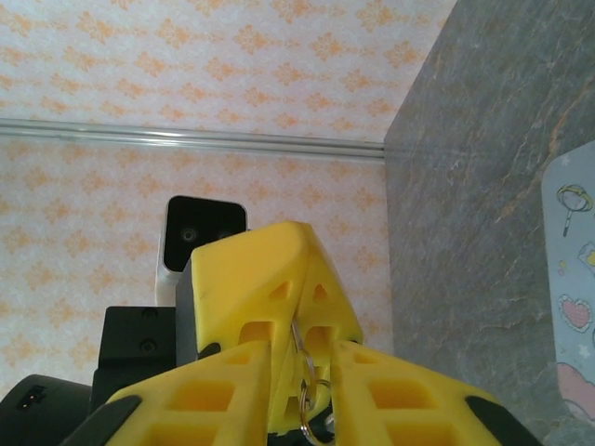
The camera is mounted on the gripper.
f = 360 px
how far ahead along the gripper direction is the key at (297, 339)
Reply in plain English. Depth-wise, along the approach, the key at (297, 339) lies in front of the fingers by 0.6 cm.
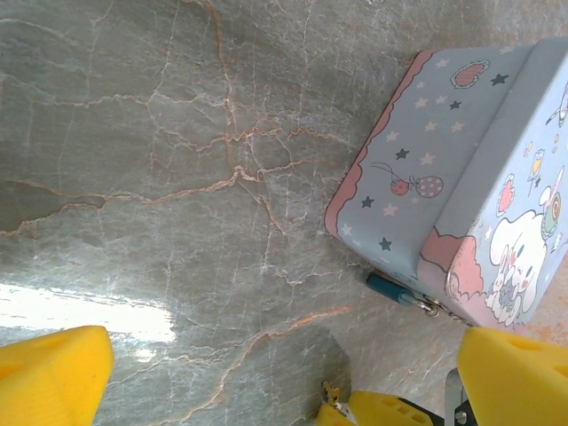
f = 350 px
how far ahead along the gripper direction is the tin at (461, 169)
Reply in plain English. Depth-wise, along the approach, the tin at (461, 169) lies in front of the fingers by 7.8 cm.
